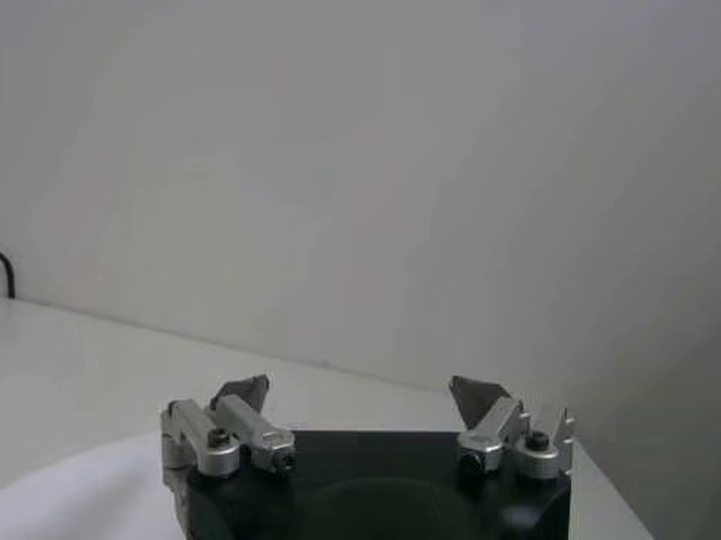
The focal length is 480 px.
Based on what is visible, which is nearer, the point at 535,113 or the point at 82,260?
the point at 535,113

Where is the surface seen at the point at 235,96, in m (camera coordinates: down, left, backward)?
(-0.180, 0.130, -0.492)

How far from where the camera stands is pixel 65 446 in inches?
12.43

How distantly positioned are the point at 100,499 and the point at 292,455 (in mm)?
183

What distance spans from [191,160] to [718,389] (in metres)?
0.613

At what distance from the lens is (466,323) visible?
52.5cm

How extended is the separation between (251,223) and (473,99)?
260 millimetres

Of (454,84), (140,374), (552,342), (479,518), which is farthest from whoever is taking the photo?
(552,342)

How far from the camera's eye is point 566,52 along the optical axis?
465 millimetres

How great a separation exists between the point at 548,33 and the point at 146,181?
43.4 centimetres

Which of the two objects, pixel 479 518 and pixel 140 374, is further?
pixel 140 374

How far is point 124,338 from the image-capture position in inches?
19.97

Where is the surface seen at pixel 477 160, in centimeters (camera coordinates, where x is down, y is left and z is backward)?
(-11.0, -11.7, -48.9)

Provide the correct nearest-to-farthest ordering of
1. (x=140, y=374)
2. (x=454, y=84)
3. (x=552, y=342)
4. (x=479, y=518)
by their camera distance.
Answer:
(x=479, y=518)
(x=140, y=374)
(x=454, y=84)
(x=552, y=342)

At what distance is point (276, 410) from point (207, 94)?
1.071ft

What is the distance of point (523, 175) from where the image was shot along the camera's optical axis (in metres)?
0.490

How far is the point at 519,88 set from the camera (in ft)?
1.555

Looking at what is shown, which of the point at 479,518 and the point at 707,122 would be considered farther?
the point at 707,122

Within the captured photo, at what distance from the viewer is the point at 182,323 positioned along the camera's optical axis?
54.3cm

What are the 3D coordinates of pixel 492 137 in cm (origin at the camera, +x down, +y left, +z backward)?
(-13.2, -13.1, -48.4)

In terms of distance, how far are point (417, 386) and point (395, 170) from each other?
0.238 metres

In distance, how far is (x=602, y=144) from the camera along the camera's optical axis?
48.0 centimetres

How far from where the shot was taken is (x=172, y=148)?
1.657 feet
